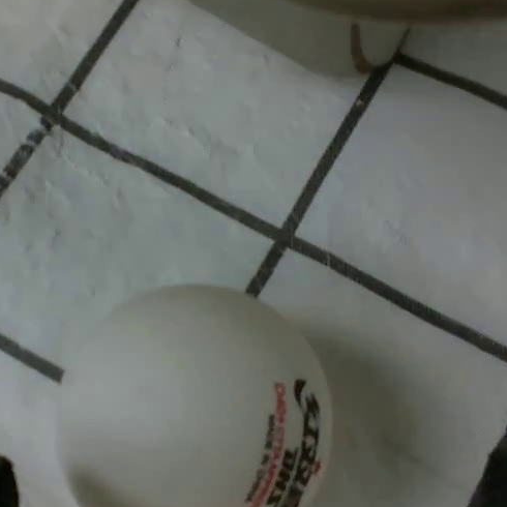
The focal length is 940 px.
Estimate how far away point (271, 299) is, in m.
0.159
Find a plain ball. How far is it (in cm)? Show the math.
Pixel: (197, 403)
Endpoints: (57, 425), (330, 425)
Apparent size = 330 − 57 = 273 px
Actual size ≈ 3.8 cm
Distance = focal length × actual size ÷ apparent size = 940 × 3.8 ÷ 273 = 13.1 cm
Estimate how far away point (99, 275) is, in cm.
16.2
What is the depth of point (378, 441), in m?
0.152
